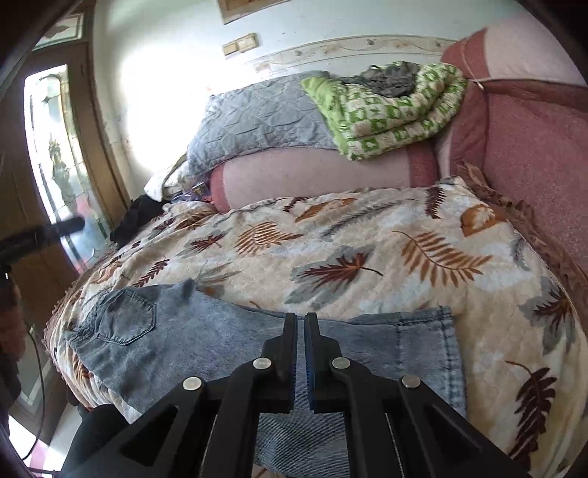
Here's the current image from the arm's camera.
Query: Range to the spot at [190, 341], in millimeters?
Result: 269 millimeters
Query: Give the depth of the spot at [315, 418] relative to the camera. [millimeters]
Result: 164 millimeters
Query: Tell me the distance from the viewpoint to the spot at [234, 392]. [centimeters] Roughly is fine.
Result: 6 centimeters
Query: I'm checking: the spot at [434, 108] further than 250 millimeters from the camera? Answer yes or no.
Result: yes
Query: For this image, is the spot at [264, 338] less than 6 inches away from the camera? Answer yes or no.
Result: no
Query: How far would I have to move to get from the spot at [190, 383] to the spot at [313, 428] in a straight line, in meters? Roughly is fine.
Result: 0.15 meters
